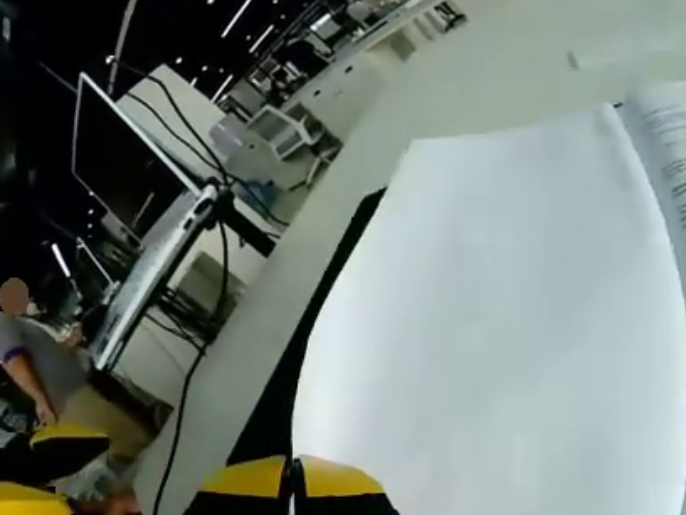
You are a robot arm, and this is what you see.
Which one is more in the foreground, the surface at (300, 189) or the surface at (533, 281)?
the surface at (533, 281)
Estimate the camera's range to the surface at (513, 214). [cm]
approx. 21.4 cm
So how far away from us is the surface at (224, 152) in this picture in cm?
approx. 376.5 cm
